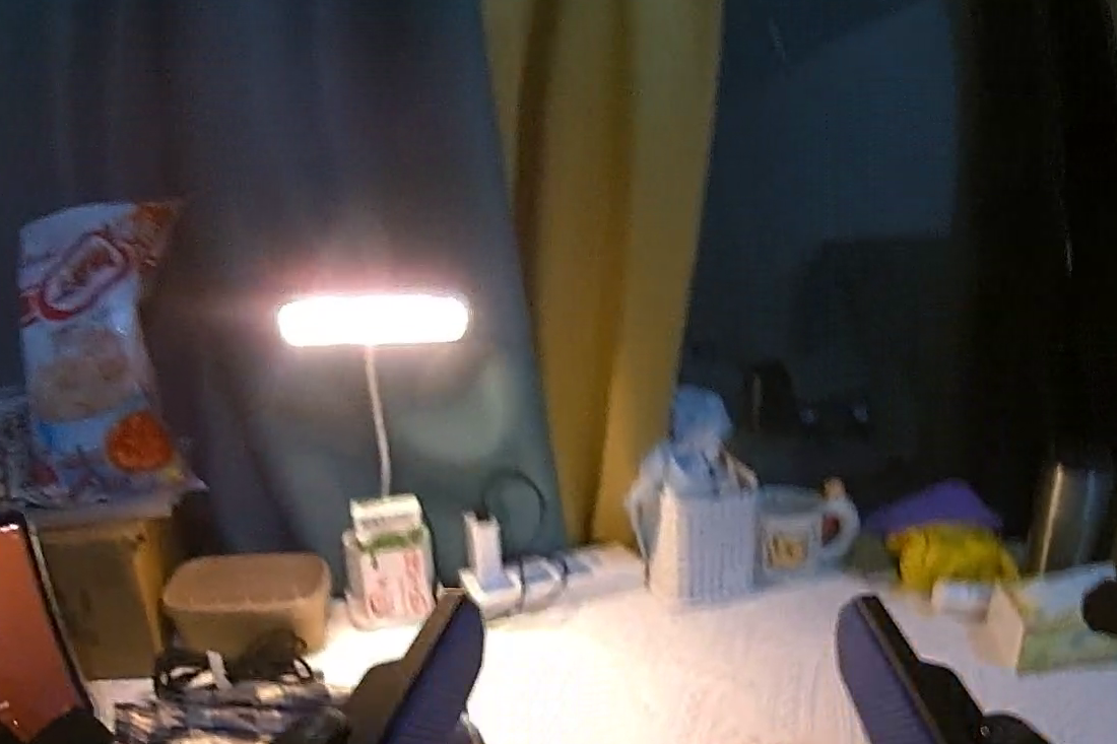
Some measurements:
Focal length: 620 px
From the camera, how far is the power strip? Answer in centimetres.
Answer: 64.2 centimeters
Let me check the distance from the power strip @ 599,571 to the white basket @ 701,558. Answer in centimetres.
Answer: 11.2 centimeters
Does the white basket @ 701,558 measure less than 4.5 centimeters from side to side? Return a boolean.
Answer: false
